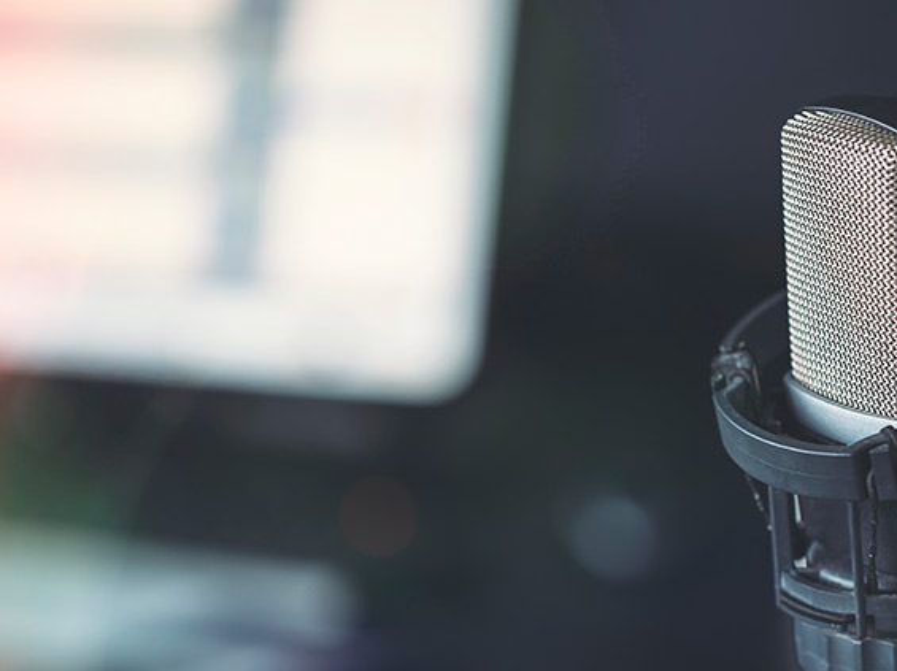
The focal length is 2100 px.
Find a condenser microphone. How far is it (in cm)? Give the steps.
Position in the image: (886, 265)
Edges: (880, 100), (889, 424)
Apparent size = sqrt((889 - 880)**2 + (424 - 100)**2) = 324 px
True size ~ 8.2 cm
Distance = focal length * true size / apparent size = 2100 * 8.2 / 324 = 53.1 cm
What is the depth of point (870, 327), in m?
0.532
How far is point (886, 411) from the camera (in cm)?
53.8
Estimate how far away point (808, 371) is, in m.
0.557
